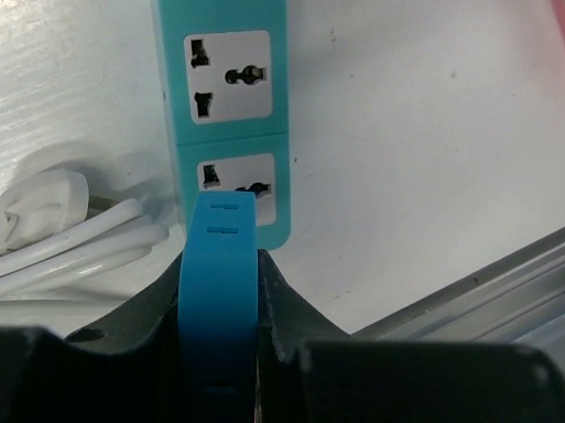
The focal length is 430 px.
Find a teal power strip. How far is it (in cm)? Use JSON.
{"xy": [221, 82], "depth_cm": 16.9}
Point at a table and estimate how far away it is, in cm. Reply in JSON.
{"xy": [425, 159], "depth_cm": 24.5}
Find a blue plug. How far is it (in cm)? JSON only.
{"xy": [218, 258], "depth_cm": 10.2}
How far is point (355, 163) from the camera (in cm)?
23.4
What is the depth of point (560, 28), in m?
0.234
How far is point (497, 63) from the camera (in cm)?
23.4
